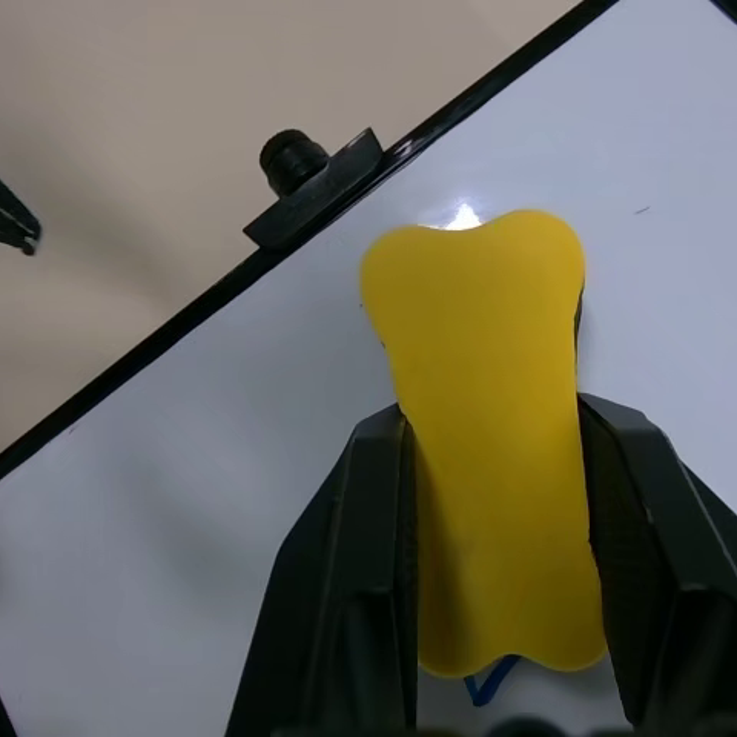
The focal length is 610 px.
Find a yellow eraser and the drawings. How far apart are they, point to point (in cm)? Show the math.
Yellow eraser: at (489, 462), depth ≈ 8.9 cm
Drawings: at (489, 682), depth ≈ 9.4 cm
Gap in the image plane ≈ 3.5 cm
Depth gap = 9.4 − 8.9 = 0.5 cm
Total distance = √(gap in the image plane² + depth gap²) = √(3.5² + 0.5²) = 3.5 cm
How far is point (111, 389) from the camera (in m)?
0.13
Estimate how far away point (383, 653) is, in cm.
6.6
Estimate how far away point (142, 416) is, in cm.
12.1
